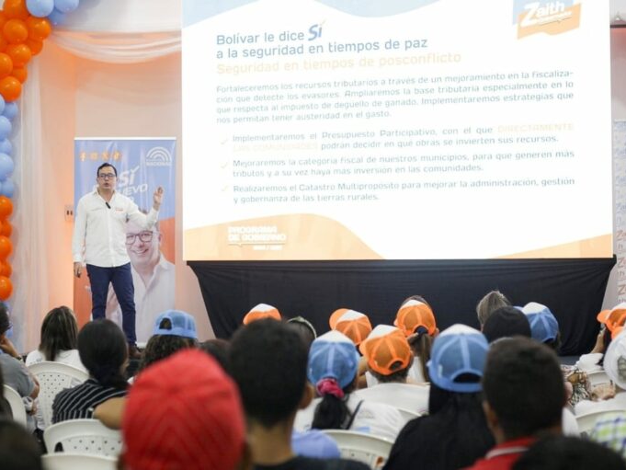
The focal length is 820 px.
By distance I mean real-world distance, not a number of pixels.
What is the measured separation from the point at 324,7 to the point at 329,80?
0.59m

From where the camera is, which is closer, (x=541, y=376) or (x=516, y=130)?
(x=541, y=376)

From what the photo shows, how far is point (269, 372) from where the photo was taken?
153 centimetres

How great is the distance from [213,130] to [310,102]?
83cm

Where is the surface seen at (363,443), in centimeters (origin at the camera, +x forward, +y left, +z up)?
(221, -14, -56)

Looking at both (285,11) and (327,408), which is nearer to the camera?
(327,408)

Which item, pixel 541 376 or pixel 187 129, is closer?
pixel 541 376

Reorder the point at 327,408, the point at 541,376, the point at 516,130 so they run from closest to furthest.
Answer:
the point at 541,376, the point at 327,408, the point at 516,130

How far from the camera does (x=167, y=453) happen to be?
0.99m

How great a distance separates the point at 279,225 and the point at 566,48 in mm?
2607

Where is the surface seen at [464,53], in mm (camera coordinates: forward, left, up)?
(6418, -1185, 1415)

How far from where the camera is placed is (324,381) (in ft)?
8.01

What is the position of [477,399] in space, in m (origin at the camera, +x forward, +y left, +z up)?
(2.13, -0.43, -0.43)

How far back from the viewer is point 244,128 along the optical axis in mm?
6700

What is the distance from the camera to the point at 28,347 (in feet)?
23.3

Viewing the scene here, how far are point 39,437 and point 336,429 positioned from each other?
1.68m

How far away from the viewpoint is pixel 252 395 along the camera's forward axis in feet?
4.96

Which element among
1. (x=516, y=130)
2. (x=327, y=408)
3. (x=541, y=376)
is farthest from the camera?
(x=516, y=130)

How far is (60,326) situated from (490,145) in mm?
3753

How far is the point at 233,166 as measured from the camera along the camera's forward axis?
6.72 metres

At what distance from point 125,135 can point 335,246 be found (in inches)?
102

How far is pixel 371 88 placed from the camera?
258 inches

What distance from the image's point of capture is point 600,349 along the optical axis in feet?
15.0
